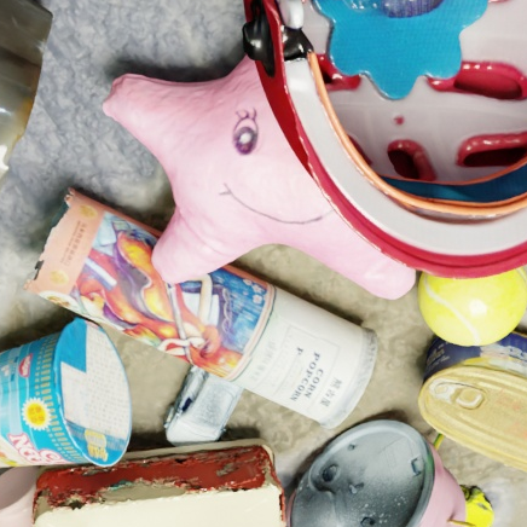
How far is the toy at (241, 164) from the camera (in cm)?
61.7
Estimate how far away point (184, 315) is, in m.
0.658
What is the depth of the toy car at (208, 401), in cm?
76.3
